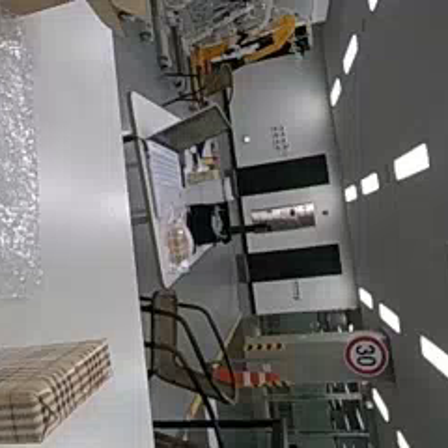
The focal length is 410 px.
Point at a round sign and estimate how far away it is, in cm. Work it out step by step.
Location: (366, 355)
Endpoints: (346, 355), (389, 355)
Apparent size = 389 - 346 = 43 px
Physical size ≈ 45.3 cm
Distance from the camera = focal length * physical size / apparent size = 410 * 45.3 / 43 = 431.9 cm
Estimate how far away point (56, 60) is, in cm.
54.3
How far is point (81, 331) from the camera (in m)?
0.502
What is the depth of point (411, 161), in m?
5.020
